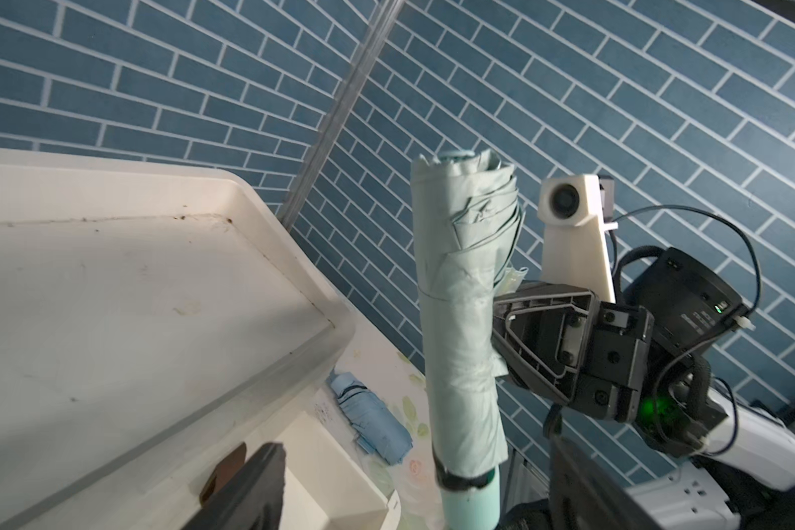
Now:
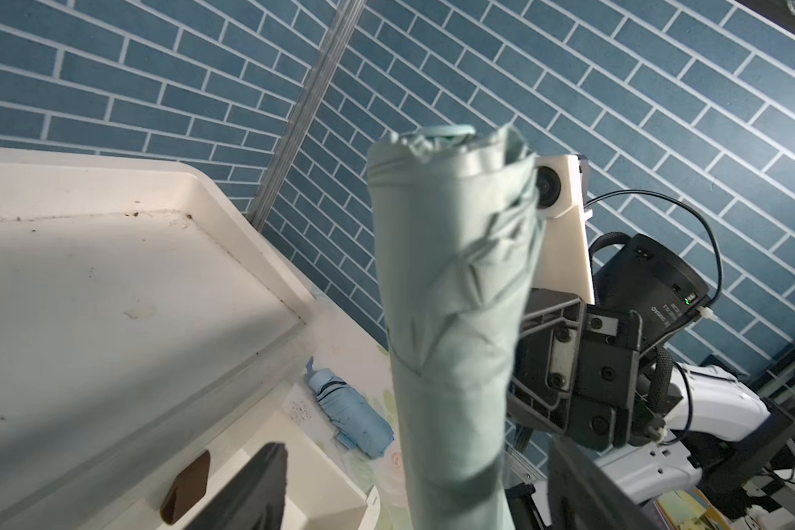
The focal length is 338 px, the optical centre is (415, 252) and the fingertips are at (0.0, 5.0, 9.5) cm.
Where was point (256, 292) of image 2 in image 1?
[289, 294]
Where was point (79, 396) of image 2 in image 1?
[135, 383]
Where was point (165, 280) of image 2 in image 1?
[208, 279]
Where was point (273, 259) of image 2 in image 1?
[305, 263]
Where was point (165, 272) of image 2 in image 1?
[209, 272]
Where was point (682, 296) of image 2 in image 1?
[712, 304]
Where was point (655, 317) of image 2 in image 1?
[687, 324]
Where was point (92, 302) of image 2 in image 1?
[146, 298]
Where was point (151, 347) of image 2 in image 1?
[197, 342]
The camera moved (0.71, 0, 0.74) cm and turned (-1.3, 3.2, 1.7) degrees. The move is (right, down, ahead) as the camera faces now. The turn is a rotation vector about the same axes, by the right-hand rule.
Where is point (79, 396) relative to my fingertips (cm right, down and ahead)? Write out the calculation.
Same point in image 1: (135, 383)
Lens distortion: small
Without the rotation = (135, 383) rotated by (1.3, -3.2, -1.7) degrees = (109, 389)
Shift in x = 109 - 79 = 30 px
Pixels from centre = 109 - 415 = -306 px
Depth = (focal length * move right - pixels from centre * move ahead) / shift = (338 * 0.71 - (-306) * 0.74) / 30 = (239.98 - (-226.44)) / 30 = 466.42 / 30 = 15.5 cm
Right of the camera: about -15.4 cm
Down from the camera: about 6.1 cm
Offset = (right, down, depth) - fingertips = (-15.4, 6.1, 15.5) - (0.0, 5.0, 9.5) = (-15.4, 1.1, 6.0) cm
Would the fingertips close on that exact spot? no
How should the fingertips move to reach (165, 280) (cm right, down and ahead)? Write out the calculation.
Same point in image 1: (208, 279)
Lens distortion: small
Without the rotation = (208, 279) rotated by (1.3, -3.2, -1.7) degrees = (182, 279)
Shift in x = 182 - 165 = 17 px
Pixels from centre = 182 - 415 = -233 px
Depth = (focal length * move right - pixels from centre * move ahead) / shift = (338 * 0.71 - (-233) * 0.74) / 17 = (239.98 - (-172.42)) / 17 = 412.4 / 17 = 24.3 cm
Right of the camera: about -18.0 cm
Down from the camera: about 1.8 cm
Offset = (right, down, depth) - fingertips = (-18.0, 1.8, 24.3) - (0.0, 5.0, 9.5) = (-18.0, -3.2, 14.8) cm
Would the fingertips close on that exact spot? no
